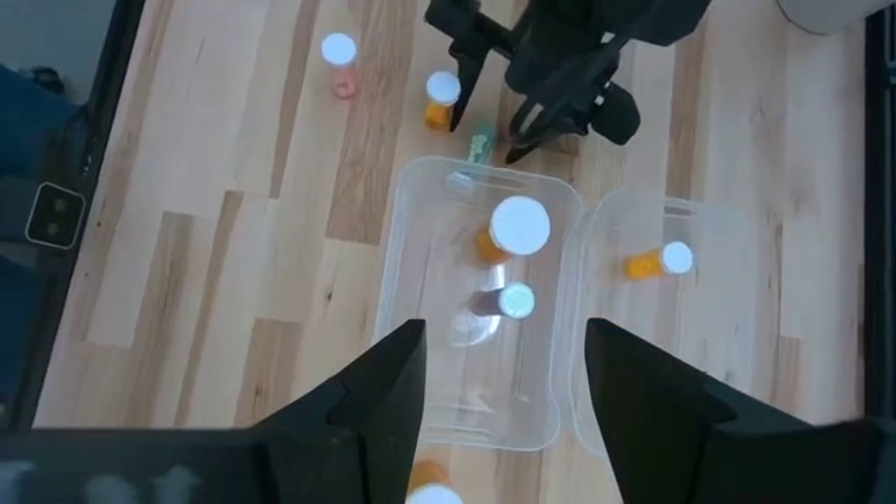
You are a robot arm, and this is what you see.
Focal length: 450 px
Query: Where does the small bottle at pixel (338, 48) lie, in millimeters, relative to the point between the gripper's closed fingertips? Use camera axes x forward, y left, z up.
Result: (234, 96, 176)
